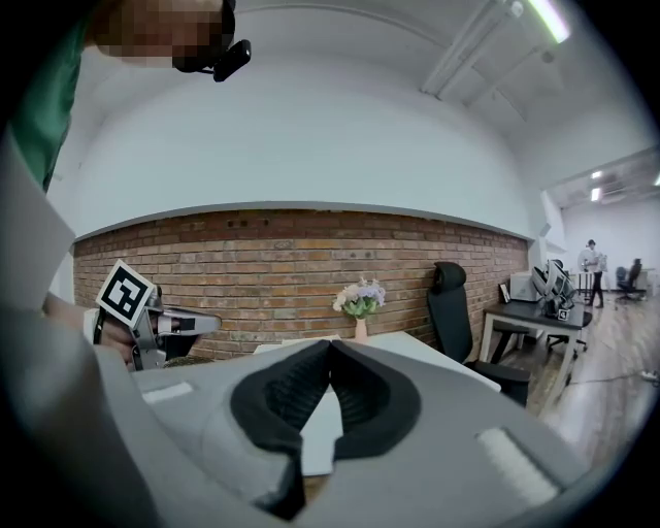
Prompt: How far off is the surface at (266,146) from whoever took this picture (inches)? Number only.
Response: 24.0

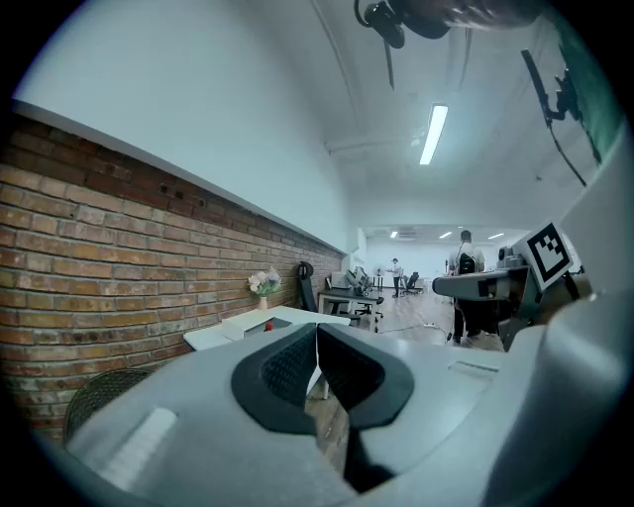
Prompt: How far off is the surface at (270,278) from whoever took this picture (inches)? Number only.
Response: 36.5

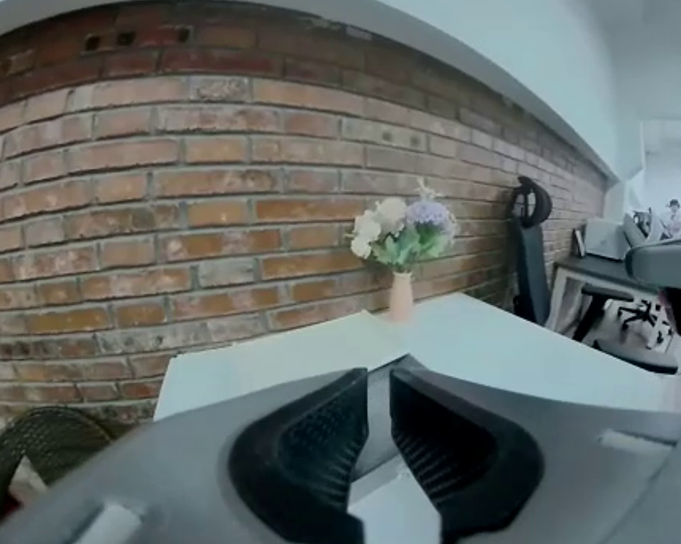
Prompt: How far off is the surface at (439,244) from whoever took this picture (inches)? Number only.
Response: 18.2

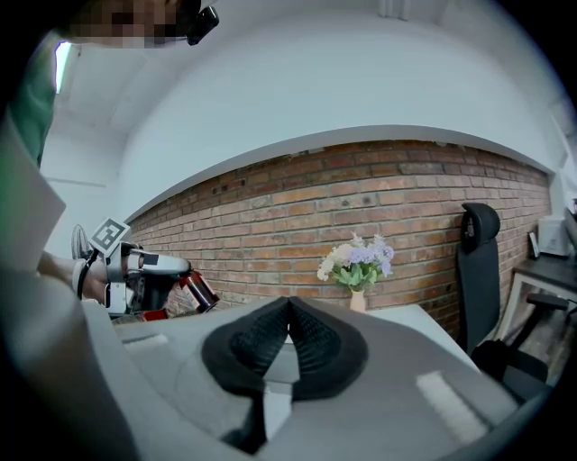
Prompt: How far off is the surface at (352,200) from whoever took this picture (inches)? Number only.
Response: 19.3

